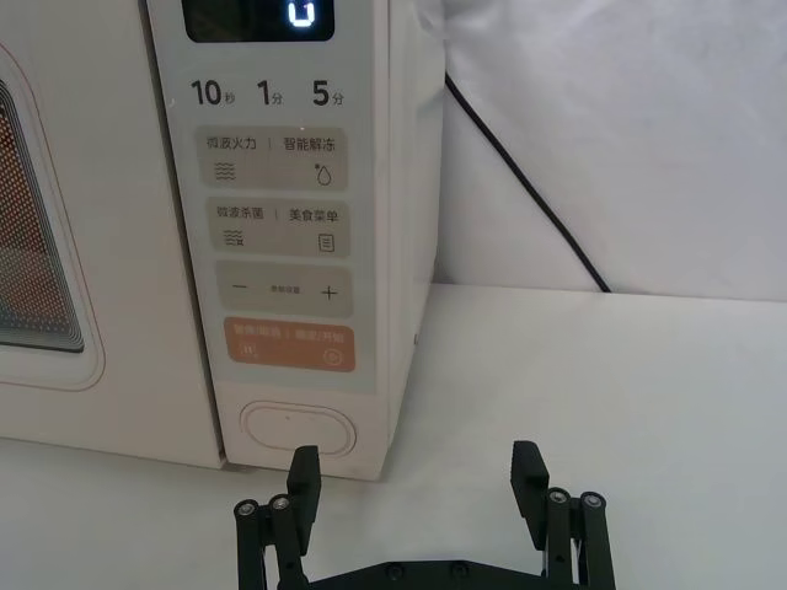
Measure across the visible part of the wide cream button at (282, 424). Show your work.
Real size ≈ 5.7 cm
Edge pixels: (240, 419), (355, 435)
Apparent size = √((355 - 240)² + (435 - 419)²) = 116 px
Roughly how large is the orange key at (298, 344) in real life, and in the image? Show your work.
Real size ≈ 5.8 cm
Edge pixels: (226, 339), (354, 349)
Apparent size = √((354 - 226)² + (349 - 339)²) = 128 px
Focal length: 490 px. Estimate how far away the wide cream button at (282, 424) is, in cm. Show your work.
Distance = focal length × real size / apparent size = 490 × 5.7 / 116 = 24.1 cm
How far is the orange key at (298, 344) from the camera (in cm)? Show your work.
Distance = focal length × real size / apparent size = 490 × 5.8 / 128 = 22.2 cm
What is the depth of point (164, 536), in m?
0.23
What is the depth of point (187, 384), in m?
0.23
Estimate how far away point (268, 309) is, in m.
0.20
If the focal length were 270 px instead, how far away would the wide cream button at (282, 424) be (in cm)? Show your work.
Distance = focal length × real size / apparent size = 270 × 5.7 / 116 = 13.3 cm
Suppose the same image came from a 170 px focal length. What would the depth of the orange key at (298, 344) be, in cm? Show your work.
Distance = focal length × real size / apparent size = 170 × 5.8 / 128 = 7.7 cm
